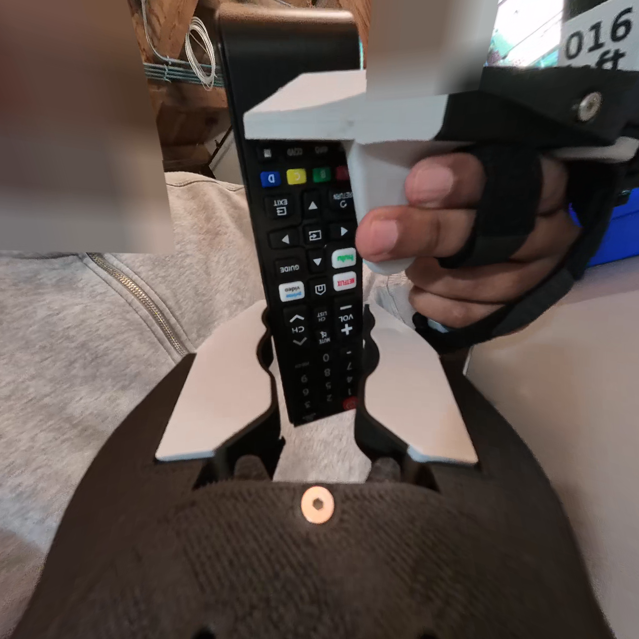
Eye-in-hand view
[INFO] far object the point at (609, 148) vs the point at (542, 384): the point at (542, 384)
[INFO] far object the point at (470, 153) vs the point at (234, 320): the point at (234, 320)
[INFO] far object the point at (565, 150) vs the point at (52, 514): the point at (52, 514)
[INFO] 3D dist the point at (199, 143) to the point at (542, 384): 549.8 centimeters
